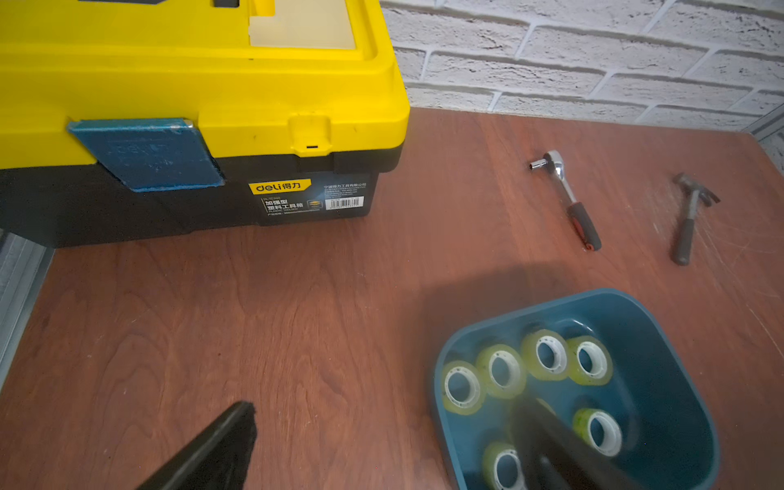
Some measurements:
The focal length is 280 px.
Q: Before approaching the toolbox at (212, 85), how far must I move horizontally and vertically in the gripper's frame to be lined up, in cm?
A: 10.4 cm to the left, 9.7 cm up
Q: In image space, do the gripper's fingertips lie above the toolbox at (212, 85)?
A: no
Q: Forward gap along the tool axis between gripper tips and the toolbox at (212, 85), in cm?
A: about 12.6 cm
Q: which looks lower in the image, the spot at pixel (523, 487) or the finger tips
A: the spot at pixel (523, 487)
